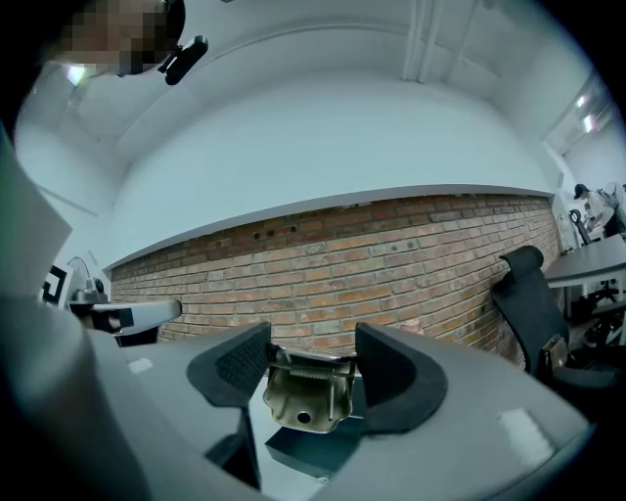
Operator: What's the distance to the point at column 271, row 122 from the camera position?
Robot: Approx. 77.6 centimetres
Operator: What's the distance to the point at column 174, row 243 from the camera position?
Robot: Approx. 73.6 centimetres
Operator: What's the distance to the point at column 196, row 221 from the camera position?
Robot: Approx. 65.5 centimetres
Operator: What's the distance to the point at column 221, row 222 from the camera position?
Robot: Approx. 64.6 centimetres
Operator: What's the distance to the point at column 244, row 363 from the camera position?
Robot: Approx. 5.9 centimetres
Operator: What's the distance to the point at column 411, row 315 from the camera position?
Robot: Approx. 55.5 centimetres
